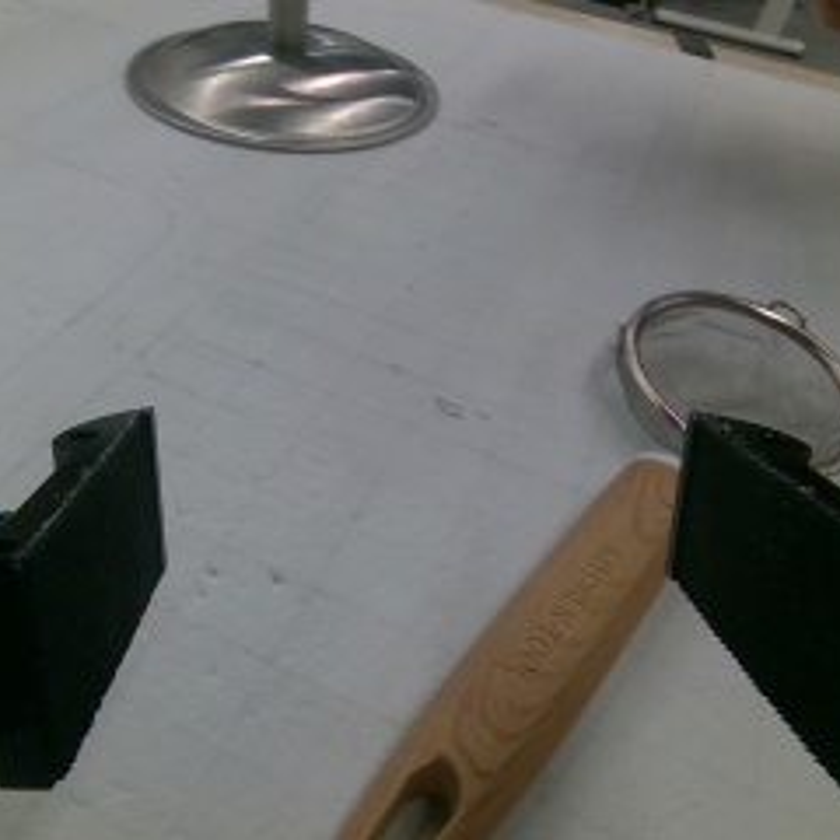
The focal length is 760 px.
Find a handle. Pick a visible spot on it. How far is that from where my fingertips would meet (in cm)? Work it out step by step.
Where the fingertips would meet: pixel (408, 470), depth ≈ 11.4 cm
Handle: pixel (547, 645), depth ≈ 14.6 cm
Ahead = object depth − fingertip depth = 14.6 − 11.4 = 3.2 cm
Right of the fingertips ≈ 3.0 cm
Down from the fingertips ≈ 3.6 cm
Distance = √(ahead² + right² + down²) = √(3.2² + 3.0² + 3.6²) = 5.7 cm
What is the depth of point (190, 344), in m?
0.224
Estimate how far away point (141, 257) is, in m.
0.254
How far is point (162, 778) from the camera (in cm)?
13.6
